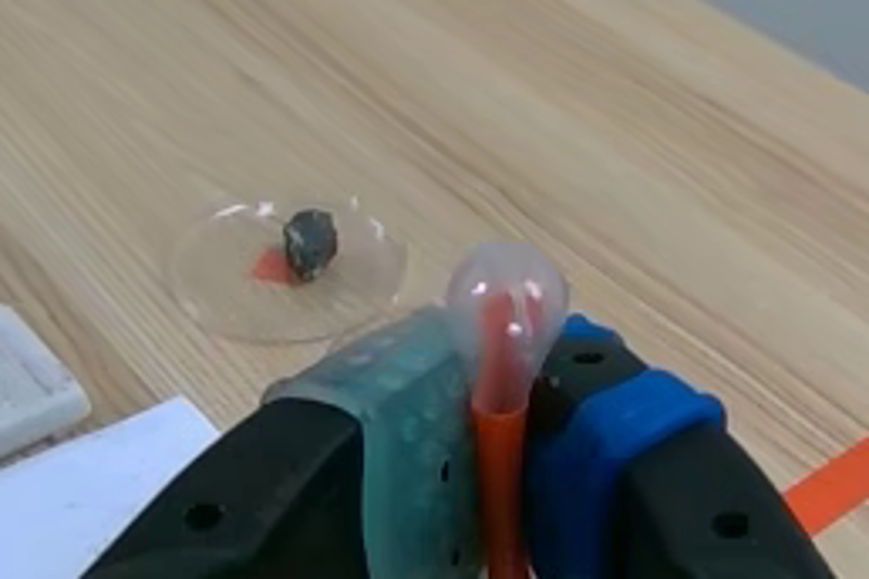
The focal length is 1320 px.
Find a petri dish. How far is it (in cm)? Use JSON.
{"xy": [234, 284], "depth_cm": 50.4}
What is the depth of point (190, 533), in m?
0.087
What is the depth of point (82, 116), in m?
0.578
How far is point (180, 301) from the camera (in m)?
0.493
